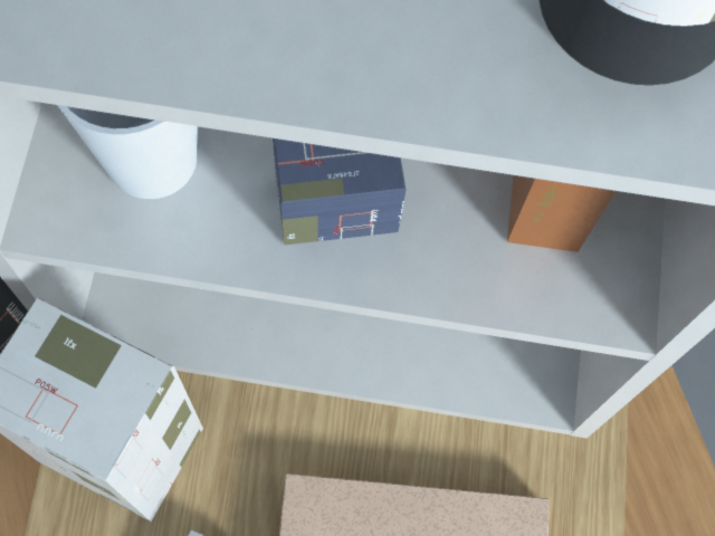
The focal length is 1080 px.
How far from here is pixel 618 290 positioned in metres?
0.583

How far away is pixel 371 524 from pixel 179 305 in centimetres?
20.6

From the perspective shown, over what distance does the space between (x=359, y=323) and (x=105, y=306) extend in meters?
0.182

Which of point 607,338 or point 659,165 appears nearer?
point 659,165

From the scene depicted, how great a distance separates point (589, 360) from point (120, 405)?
0.323 m

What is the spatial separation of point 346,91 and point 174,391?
0.939 ft

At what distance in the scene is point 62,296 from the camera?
27.94 inches

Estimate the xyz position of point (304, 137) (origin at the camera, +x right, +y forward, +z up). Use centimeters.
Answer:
(-2.0, 40.2, 4.8)

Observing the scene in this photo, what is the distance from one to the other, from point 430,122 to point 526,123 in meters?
0.035

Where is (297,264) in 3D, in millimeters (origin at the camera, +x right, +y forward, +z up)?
(-32, 582, 2)

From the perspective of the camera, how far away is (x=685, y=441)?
76.6cm

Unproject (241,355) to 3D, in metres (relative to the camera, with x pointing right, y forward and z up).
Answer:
(-0.082, 0.763, -0.062)

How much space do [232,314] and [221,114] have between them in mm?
391

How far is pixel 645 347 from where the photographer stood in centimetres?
57.3

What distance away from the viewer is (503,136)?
1.297ft

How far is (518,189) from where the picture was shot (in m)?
0.570

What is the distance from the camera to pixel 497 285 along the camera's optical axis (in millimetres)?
582

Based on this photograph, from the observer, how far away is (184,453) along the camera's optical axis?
0.736 metres

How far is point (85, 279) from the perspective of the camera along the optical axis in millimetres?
760
